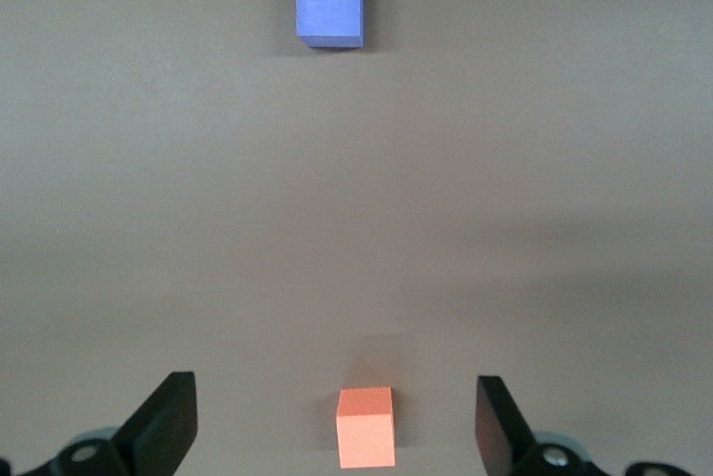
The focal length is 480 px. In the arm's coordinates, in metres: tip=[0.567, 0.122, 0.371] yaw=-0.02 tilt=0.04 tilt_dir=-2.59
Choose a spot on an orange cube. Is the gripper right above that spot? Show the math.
Orange cube: pixel (366, 427)
Spot straight below the gripper: (370, 218)
Offset right in the image: about -0.006 m
Offset up in the image: about -0.221 m
Image right, in the arm's axes = (cos(yaw), sin(yaw)) = (cos(-0.02), sin(-0.02)) = (1.000, -0.020)
Image up, in the arm's axes = (-sin(yaw), cos(yaw)) = (0.020, 1.000)
Move = offset right * image right + offset up * image up = -0.006 * (1.000, -0.020) + (-0.221) * (0.020, 1.000) = (-0.010, -0.221) m
Target = tip + move = (0.567, 0.122) + (-0.010, -0.221) = (0.557, -0.099) m
Distance to move = sqrt((-0.010)^2 + (-0.221)^2) = 0.221 m
Lined up (within 0.02 m)? 0.221 >= 0.02, so no
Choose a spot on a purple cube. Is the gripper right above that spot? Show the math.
Purple cube: pixel (330, 7)
Spot straight below the gripper: (370, 218)
Offset right in the image: about -0.033 m
Offset up in the image: about 0.207 m
Image right, in the arm's axes = (cos(yaw), sin(yaw)) = (cos(-0.02), sin(-0.02)) = (1.000, -0.020)
Image up, in the arm's axes = (-sin(yaw), cos(yaw)) = (0.020, 1.000)
Move = offset right * image right + offset up * image up = -0.033 * (1.000, -0.020) + 0.207 * (0.020, 1.000) = (-0.029, 0.208) m
Target = tip + move = (0.567, 0.122) + (-0.029, 0.208) = (0.538, 0.330) m
Distance to move = sqrt((-0.029)^2 + 0.208^2) = 0.210 m
Lined up (within 0.02 m)? 0.210 >= 0.02, so no
